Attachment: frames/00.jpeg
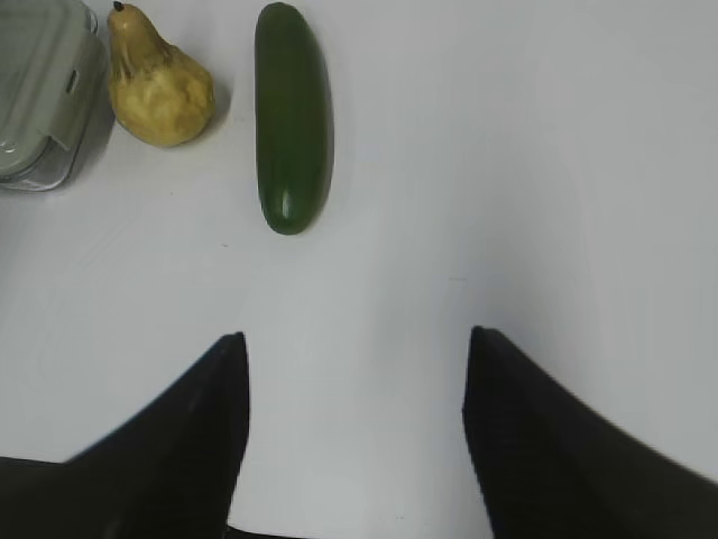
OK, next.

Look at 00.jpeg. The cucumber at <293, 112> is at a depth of 35.0 cm.
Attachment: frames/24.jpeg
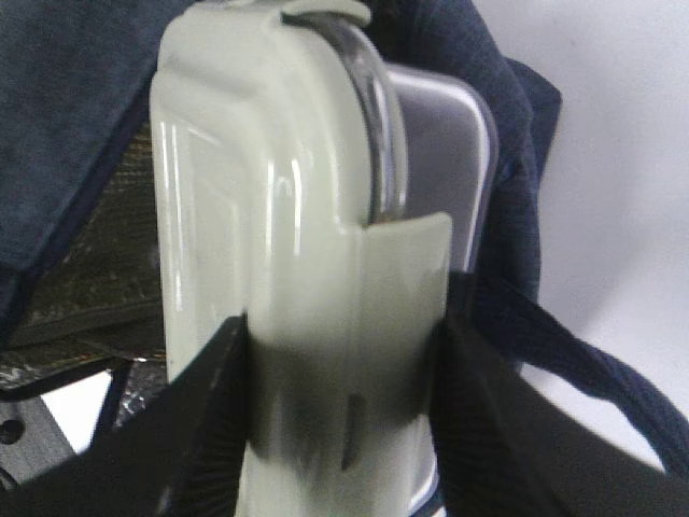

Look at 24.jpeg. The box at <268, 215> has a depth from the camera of 9.5 cm.
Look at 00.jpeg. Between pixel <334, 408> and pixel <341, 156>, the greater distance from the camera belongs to pixel <341, 156>.
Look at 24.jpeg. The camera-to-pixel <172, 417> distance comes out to 7.7 cm.
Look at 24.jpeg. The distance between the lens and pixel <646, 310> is 22.3 cm.
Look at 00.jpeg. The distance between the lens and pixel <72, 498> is 6.2 cm.
